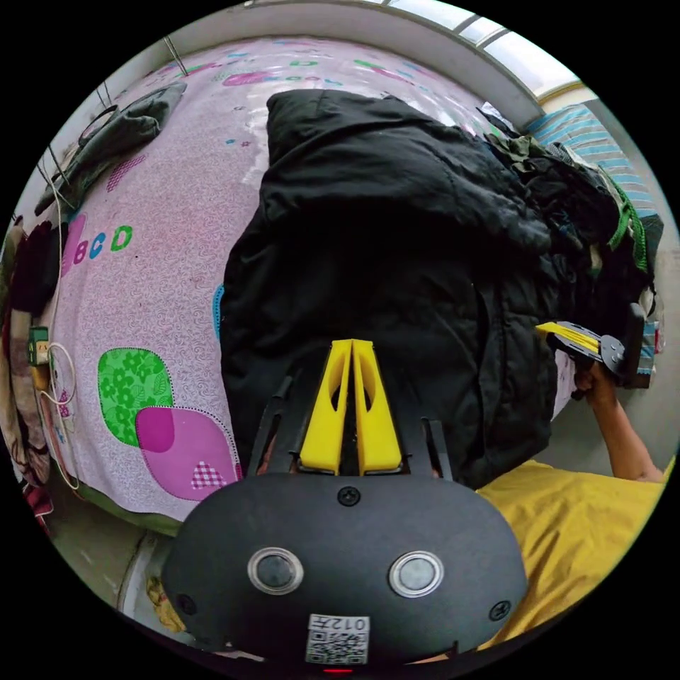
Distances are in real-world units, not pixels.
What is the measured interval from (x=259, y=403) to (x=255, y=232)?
0.577 ft

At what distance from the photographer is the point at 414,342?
24.1cm

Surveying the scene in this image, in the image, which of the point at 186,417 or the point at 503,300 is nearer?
the point at 186,417

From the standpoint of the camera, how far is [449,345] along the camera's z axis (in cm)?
25.2

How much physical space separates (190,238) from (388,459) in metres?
0.32

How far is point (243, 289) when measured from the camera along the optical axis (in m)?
0.18

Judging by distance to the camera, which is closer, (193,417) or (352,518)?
(352,518)

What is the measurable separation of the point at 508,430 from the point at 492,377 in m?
0.14

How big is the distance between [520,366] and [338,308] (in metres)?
0.36

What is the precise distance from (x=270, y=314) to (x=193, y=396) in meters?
0.15

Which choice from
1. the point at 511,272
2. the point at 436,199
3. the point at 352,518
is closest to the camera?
the point at 352,518

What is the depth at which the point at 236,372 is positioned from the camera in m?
0.19

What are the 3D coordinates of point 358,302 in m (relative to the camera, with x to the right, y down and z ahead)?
(0.017, -0.050, 0.225)

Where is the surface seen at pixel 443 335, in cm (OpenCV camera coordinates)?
(13.6, -1.5, 24.9)

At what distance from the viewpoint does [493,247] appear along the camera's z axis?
24.2 cm

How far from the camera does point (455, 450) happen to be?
0.28 meters

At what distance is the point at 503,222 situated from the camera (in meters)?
0.21

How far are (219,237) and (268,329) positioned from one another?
149mm

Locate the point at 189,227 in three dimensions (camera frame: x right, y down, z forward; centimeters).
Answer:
(-21.1, -16.2, 19.5)

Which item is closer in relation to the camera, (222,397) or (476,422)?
(222,397)

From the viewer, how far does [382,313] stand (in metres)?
0.23

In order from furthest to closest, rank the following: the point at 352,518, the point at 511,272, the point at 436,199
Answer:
the point at 511,272 > the point at 436,199 > the point at 352,518

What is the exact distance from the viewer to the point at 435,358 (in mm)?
248
